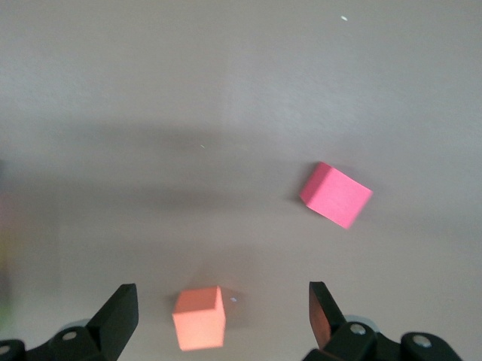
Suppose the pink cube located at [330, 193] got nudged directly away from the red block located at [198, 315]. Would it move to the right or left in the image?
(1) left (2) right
2
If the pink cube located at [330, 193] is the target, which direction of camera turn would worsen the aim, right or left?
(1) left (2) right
1
